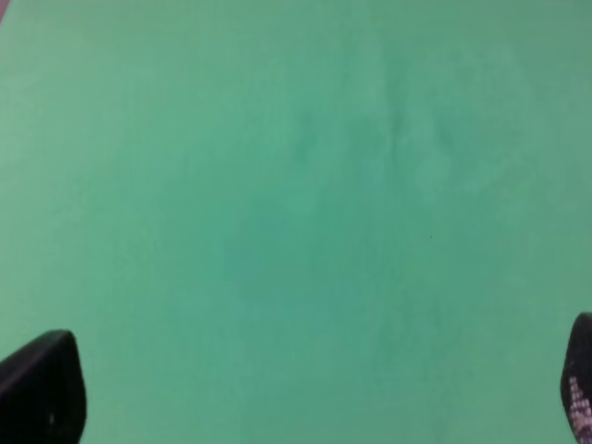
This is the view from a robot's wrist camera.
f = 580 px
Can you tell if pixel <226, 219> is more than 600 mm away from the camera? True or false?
False.
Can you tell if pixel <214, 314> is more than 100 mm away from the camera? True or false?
True.
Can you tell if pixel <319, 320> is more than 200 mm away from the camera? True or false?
True.
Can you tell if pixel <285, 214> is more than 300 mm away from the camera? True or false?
True.
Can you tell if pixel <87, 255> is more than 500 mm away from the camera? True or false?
False.
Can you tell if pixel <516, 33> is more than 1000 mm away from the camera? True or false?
False.
